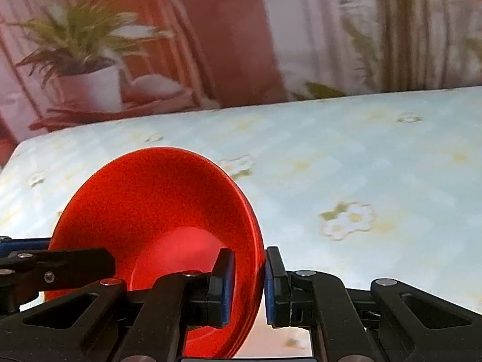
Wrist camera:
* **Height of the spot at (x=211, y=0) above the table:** 13.1cm
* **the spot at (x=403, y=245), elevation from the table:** 0.0cm
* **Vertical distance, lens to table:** 24.5cm
